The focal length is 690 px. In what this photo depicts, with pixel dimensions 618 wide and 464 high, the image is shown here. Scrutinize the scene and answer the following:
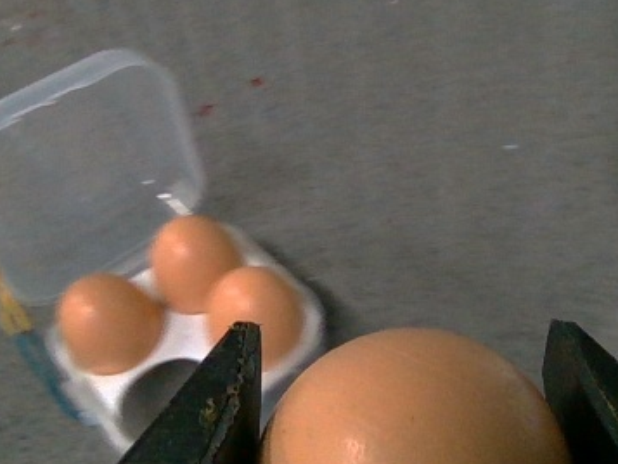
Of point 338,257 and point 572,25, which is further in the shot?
point 572,25

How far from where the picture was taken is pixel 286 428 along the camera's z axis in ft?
0.279

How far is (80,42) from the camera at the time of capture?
0.619m

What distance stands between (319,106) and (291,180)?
8.3cm

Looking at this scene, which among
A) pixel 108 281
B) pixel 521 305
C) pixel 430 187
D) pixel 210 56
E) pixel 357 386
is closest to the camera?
pixel 357 386

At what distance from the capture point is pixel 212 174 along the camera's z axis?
1.490 feet

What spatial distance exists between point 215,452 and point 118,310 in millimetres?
236

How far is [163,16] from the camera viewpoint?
647 millimetres

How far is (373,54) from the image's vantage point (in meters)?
0.531

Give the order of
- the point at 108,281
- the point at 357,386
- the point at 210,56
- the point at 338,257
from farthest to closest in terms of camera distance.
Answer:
the point at 210,56, the point at 338,257, the point at 108,281, the point at 357,386

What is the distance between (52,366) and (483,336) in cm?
19.3

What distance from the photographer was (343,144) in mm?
452

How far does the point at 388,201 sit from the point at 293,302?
13.1 centimetres

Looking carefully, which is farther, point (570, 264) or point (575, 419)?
point (570, 264)

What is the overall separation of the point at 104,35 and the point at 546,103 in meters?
0.399

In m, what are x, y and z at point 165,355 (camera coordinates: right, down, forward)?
(-0.063, 0.054, 0.310)

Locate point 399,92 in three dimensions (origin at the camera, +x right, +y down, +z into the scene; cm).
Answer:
(6.4, -10.0, 48.6)

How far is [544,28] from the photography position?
52.1cm

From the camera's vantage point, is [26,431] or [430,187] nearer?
[26,431]

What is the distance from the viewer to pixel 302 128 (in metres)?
0.473

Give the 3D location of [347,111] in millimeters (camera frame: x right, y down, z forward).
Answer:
(27, -85, 481)

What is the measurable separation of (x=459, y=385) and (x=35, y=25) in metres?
0.680

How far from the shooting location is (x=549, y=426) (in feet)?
0.273
